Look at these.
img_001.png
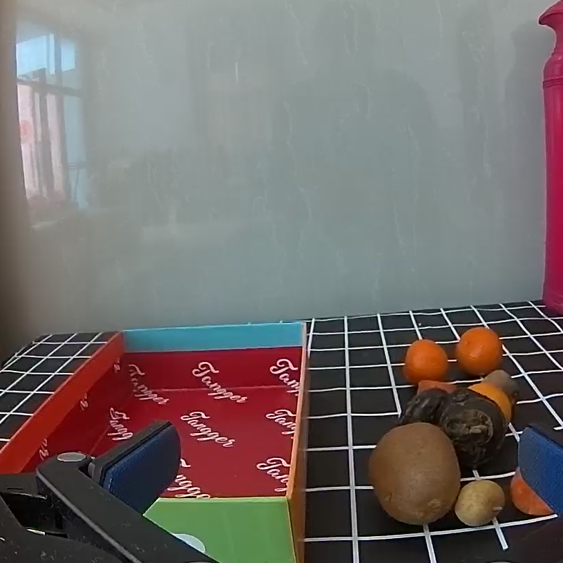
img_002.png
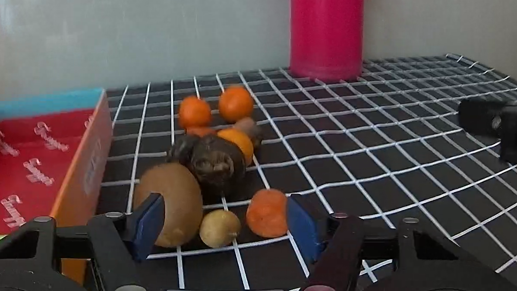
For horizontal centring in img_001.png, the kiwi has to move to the left.
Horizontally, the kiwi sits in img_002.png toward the left.
